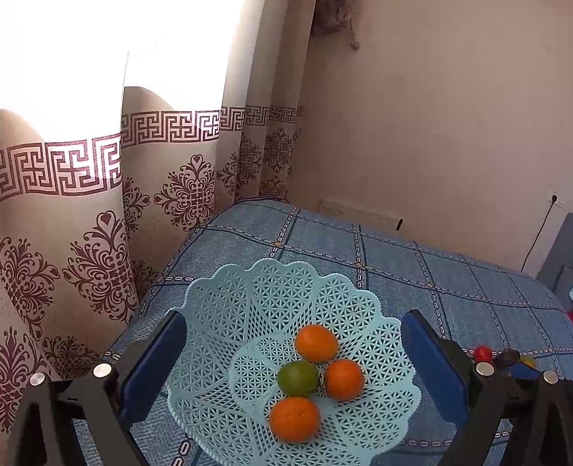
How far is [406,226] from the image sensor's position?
1.276m

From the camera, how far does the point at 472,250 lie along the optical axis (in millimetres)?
1232

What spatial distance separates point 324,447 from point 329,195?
47.51 inches

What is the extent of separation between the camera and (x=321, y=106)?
1.109 metres

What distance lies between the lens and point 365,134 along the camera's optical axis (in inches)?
44.30

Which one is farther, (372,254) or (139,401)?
(372,254)

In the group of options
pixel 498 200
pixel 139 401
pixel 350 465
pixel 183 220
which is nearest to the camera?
pixel 139 401

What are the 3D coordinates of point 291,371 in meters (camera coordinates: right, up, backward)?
(0.004, -0.112, -0.197)

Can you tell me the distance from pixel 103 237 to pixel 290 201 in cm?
116.8

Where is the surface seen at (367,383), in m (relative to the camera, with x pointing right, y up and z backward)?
(0.076, -0.141, -0.215)

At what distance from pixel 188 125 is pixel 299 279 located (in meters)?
0.276

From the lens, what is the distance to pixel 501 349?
0.274 m

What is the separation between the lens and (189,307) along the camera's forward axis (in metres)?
0.218

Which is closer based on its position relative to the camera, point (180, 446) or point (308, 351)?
point (180, 446)

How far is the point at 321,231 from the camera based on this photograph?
476 millimetres

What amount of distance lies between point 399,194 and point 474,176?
1.380 ft

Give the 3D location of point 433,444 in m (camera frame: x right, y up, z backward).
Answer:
(0.140, -0.202, -0.167)

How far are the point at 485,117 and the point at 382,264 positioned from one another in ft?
3.685

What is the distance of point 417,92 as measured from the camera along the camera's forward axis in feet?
3.218

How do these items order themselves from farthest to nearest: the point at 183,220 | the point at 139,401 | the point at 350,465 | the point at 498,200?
the point at 498,200 > the point at 183,220 > the point at 350,465 > the point at 139,401

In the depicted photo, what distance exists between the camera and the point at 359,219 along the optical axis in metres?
1.296

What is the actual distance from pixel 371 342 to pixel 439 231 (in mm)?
1232
